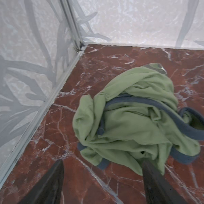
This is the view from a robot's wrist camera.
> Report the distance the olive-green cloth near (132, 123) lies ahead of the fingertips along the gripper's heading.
4.1 inches
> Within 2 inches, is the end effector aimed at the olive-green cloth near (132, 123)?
Nope
